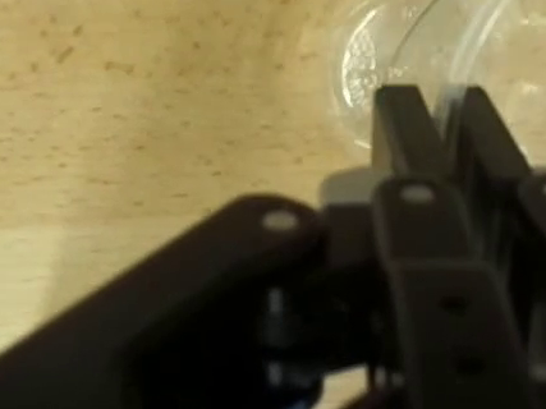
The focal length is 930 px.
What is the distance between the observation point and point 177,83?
10.48 inches

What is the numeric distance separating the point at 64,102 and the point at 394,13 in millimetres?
98

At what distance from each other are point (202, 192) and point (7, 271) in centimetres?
6.4

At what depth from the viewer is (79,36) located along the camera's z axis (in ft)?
0.852

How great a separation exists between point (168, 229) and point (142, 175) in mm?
19

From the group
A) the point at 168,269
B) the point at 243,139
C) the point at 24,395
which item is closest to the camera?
the point at 24,395

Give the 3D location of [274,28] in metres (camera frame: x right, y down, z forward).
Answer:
(0.000, -0.050, 0.261)

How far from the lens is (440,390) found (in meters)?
0.088

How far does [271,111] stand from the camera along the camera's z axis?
0.270m

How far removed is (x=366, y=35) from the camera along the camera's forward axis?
0.263 m

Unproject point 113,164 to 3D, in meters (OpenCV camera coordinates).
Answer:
(-0.047, -0.012, 0.274)

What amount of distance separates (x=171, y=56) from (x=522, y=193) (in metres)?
0.152

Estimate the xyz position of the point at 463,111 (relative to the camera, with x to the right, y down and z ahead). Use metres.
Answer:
(0.033, -0.016, 0.162)

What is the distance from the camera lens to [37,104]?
10.50 inches

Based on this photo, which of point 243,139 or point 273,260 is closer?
point 273,260

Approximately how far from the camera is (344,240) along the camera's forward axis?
0.129 metres

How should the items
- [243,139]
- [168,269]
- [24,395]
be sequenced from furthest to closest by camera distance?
[243,139] → [168,269] → [24,395]

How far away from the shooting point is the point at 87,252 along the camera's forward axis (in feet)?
0.933

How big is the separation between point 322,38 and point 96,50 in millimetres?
64

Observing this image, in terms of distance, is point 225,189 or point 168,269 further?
point 225,189

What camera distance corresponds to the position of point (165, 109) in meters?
0.269

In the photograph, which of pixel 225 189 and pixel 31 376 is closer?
pixel 31 376
